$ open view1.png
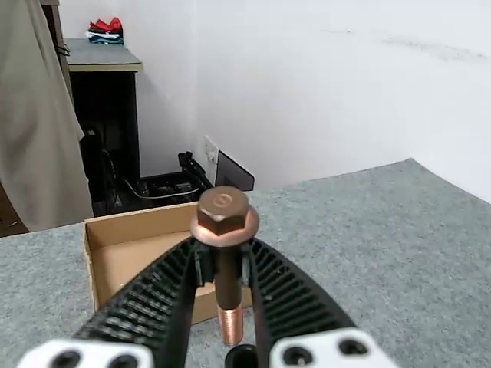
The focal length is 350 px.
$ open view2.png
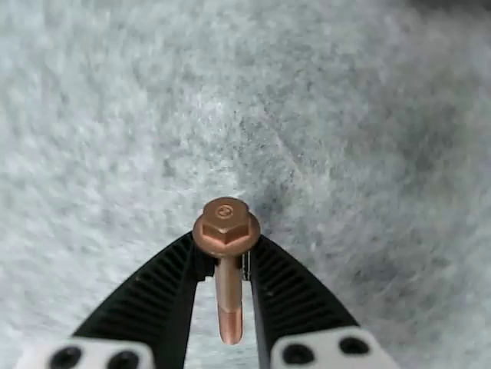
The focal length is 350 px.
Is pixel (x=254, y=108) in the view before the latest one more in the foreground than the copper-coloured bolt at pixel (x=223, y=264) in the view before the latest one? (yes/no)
no
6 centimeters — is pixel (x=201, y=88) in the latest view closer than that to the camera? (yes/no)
no
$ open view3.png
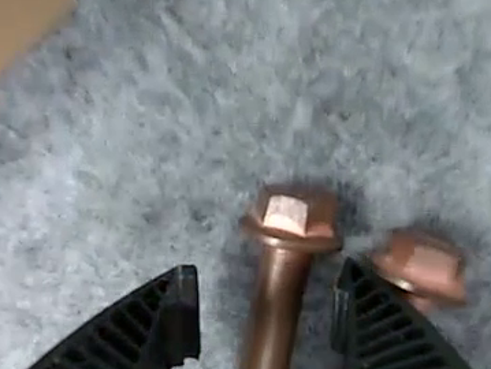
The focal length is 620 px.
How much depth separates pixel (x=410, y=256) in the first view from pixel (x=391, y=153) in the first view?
Looks like 30.4 centimeters.
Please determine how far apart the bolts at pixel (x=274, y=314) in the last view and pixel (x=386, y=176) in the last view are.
Just about 3.6 centimeters.
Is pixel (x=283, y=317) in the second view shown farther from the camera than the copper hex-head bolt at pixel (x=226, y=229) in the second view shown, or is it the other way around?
My answer is the copper hex-head bolt at pixel (x=226, y=229) in the second view shown.
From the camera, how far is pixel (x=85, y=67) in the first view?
140.4 centimeters.
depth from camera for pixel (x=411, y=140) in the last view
It's roughly 12.4 centimeters from the lens.
